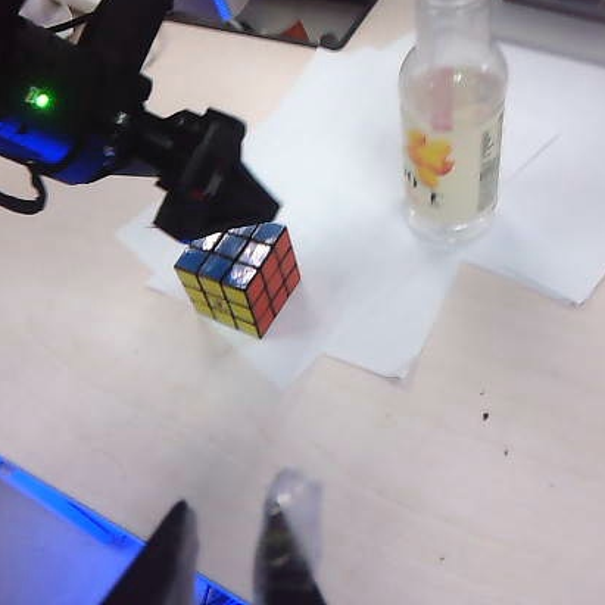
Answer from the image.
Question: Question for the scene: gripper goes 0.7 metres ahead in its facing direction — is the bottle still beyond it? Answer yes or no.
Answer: No.

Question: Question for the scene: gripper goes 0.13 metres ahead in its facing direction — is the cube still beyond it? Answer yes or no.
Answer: Yes.

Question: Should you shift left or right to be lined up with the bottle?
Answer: Right.

